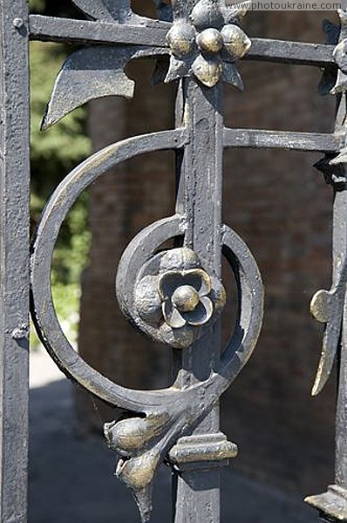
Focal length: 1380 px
Q: Which object is bigger overall: the horizontal iron bar near column 160, row 33 or the pointed iron leaf near column 91, row 78?
A: The horizontal iron bar
Q: Does the metal rose ornament near column 177, row 297 fit in 0.05 m of space side to side? (Y/N)
A: N
Q: Exceeds 0.02 m in width: the pointed iron leaf near column 91, row 78? (Y/N)
A: Y
